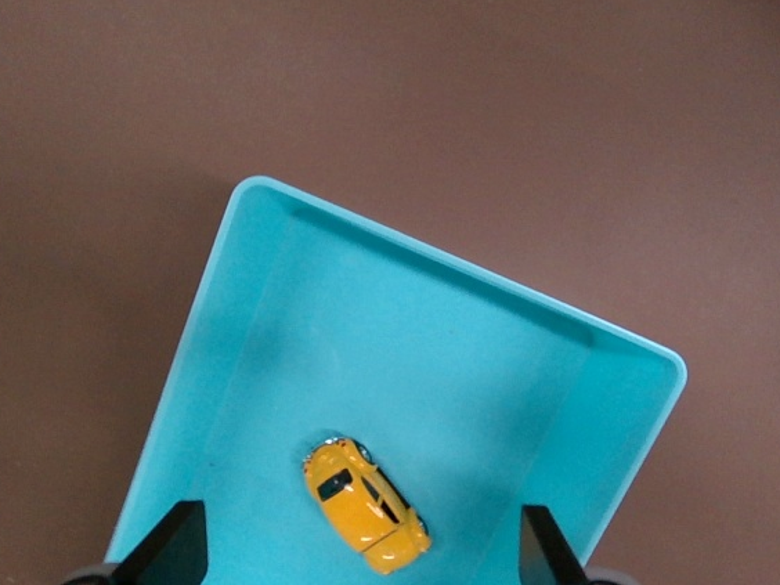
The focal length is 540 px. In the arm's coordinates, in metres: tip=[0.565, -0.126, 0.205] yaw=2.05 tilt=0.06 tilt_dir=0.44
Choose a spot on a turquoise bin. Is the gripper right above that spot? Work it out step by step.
Turquoise bin: pixel (497, 398)
Spot straight below the gripper: (385, 355)
Gap right in the image: about 0.077 m
Gap up in the image: about -0.032 m
Image right, in the arm's axes = (cos(yaw), sin(yaw)) = (cos(2.05), sin(2.05)) = (-0.461, 0.887)
Image up, in the arm's axes = (-sin(yaw), cos(yaw)) = (-0.887, -0.461)
Move = gap right * image right + gap up * image up = 0.077 * (-0.461, 0.887) + (-0.032) * (-0.887, -0.461) = (-0.007, 0.083) m
New position = tip + move = (0.565, -0.126) + (-0.007, 0.083) = (0.558, -0.043) m
Length of the move = sqrt((-0.007)^2 + 0.083^2) = 0.083 m
Lined up (within 0.02 m)? 0.083 >= 0.02, so no
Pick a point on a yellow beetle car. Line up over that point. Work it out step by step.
Yellow beetle car: pixel (361, 502)
Spot straight below the gripper: (385, 355)
Gap right in the image: about -0.017 m
Gap up in the image: about -0.093 m
Image right, in the arm's axes = (cos(yaw), sin(yaw)) = (cos(2.05), sin(2.05)) = (-0.461, 0.887)
Image up, in the arm's axes = (-sin(yaw), cos(yaw)) = (-0.887, -0.461)
Move = gap right * image right + gap up * image up = -0.017 * (-0.461, 0.887) + (-0.093) * (-0.887, -0.461) = (0.090, 0.028) m
New position = tip + move = (0.565, -0.126) + (0.090, 0.028) = (0.655, -0.098) m
Length of the move = sqrt(0.090^2 + 0.028^2) = 0.094 m
Already lined up (within 0.02 m)? 0.094 >= 0.02, so no
